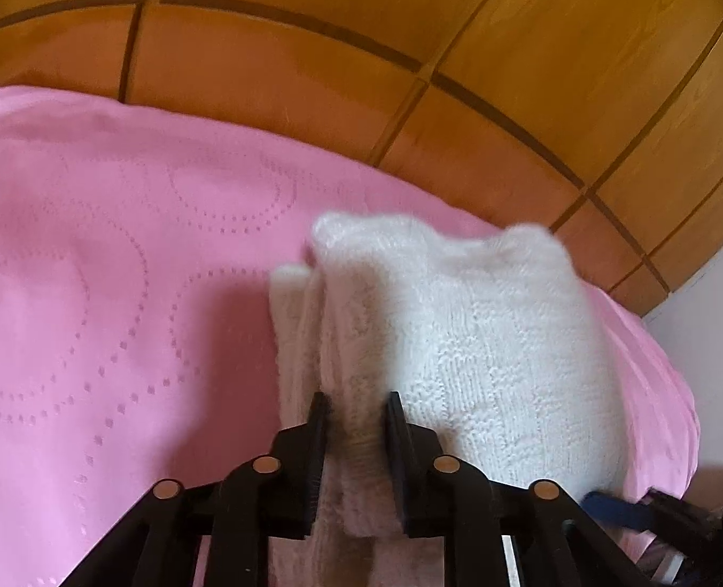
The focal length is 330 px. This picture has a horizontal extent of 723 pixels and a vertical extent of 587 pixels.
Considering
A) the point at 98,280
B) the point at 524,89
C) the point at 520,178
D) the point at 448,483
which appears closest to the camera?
the point at 448,483

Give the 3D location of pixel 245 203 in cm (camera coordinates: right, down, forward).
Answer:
(-9.6, -7.7, 25.7)

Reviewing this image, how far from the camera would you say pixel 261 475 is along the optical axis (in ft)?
0.230

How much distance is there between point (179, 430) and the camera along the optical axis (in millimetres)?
125

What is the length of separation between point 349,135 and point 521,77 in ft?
0.882

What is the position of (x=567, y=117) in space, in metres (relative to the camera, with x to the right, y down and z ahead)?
(0.329, -0.290, 0.396)

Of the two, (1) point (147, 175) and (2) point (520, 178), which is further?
(2) point (520, 178)

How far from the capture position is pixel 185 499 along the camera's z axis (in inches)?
2.38

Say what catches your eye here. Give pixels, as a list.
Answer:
- pink bedspread (64,313)
- white knit garment (465,350)

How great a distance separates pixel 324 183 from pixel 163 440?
0.290 metres

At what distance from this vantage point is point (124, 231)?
0.595ft

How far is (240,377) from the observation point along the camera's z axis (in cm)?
15.9

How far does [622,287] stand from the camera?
750mm

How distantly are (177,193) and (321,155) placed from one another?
0.207 m

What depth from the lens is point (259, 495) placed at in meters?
0.064

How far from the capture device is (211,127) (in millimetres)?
331

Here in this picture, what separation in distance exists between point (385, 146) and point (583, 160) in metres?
0.366

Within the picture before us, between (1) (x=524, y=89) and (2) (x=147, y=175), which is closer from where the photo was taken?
(2) (x=147, y=175)
